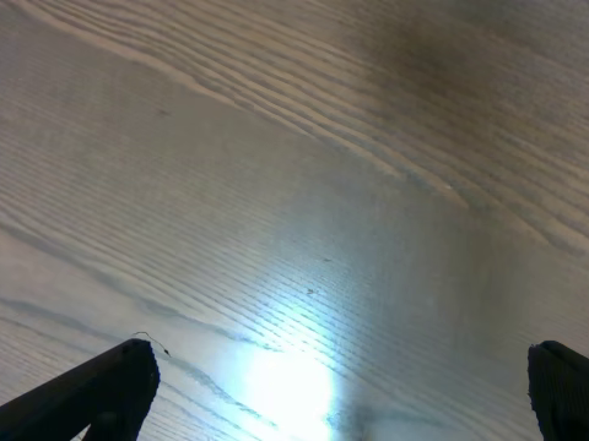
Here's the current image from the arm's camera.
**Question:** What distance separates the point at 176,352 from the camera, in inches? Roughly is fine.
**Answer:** About 15 in.

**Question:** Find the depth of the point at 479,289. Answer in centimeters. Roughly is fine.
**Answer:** The point at 479,289 sits about 33 cm away.

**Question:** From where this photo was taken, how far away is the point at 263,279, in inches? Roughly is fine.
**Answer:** Looks like 14 in.

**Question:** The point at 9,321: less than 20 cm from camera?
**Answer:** No.

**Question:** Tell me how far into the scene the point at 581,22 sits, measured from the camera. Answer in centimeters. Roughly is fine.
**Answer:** The depth is 31 cm.

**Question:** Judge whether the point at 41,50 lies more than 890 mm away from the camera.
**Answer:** No.

